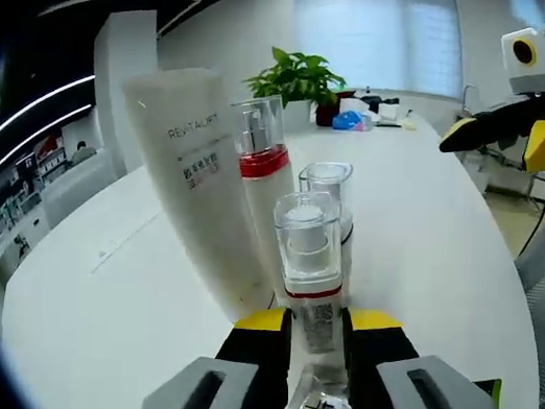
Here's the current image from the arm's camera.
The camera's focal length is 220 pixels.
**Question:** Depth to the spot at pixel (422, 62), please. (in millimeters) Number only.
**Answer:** 1379

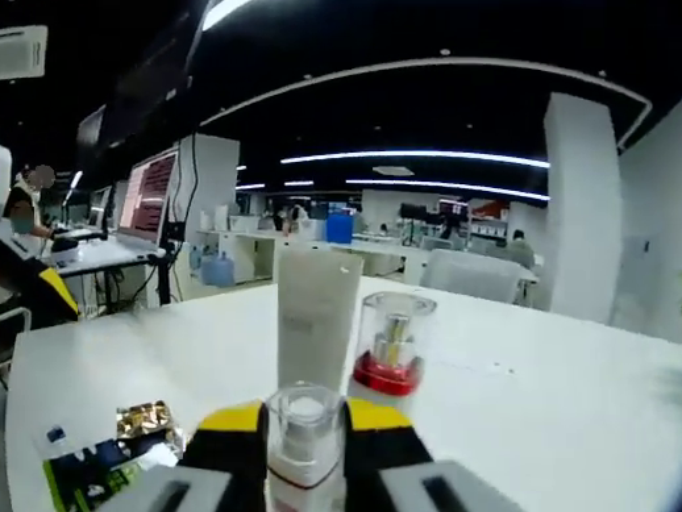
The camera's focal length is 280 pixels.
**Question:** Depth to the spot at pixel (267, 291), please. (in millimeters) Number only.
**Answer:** 781

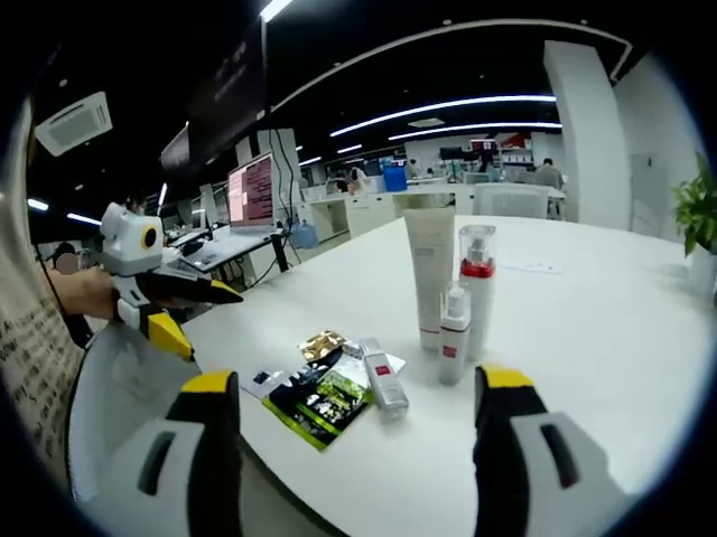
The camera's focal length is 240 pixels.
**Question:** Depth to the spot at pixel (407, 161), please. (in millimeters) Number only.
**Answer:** 5304

